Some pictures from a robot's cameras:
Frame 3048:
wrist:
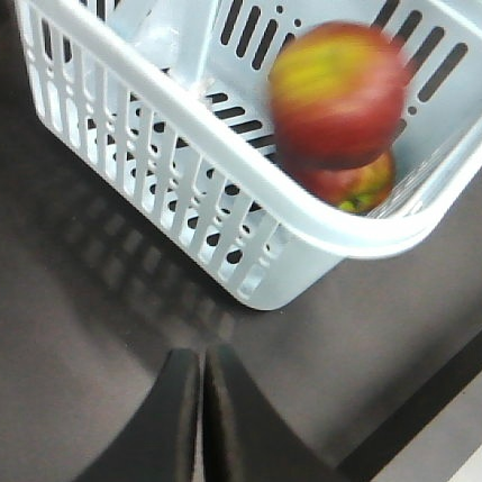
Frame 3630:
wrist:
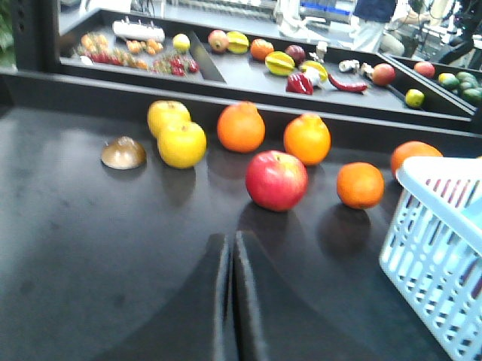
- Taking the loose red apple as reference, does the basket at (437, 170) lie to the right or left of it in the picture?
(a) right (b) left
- (a) right
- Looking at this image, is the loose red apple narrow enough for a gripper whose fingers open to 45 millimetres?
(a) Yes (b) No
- (b) No
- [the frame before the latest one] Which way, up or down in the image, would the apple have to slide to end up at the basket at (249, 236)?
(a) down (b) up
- (a) down
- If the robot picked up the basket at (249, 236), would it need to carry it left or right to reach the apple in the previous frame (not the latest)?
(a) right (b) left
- (a) right
